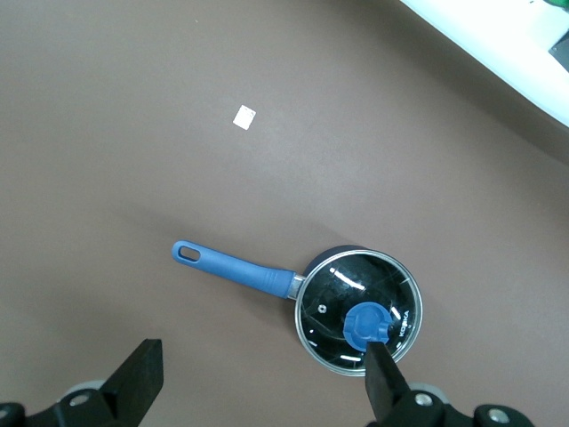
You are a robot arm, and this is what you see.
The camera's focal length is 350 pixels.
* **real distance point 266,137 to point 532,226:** 445 mm.
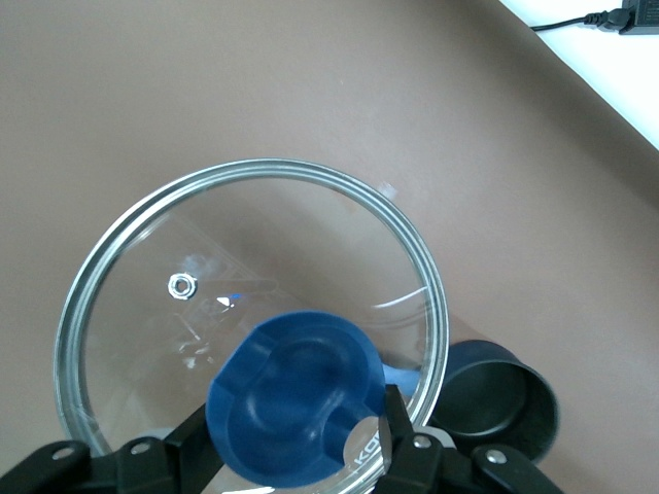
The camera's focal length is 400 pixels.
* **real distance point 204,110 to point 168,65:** 74 mm.
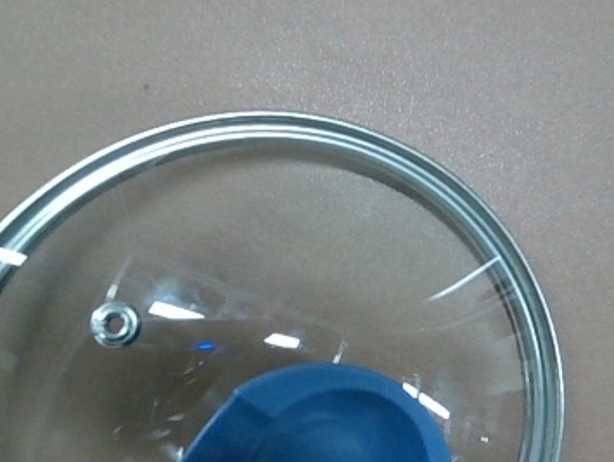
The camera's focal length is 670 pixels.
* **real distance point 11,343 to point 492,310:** 134 mm.
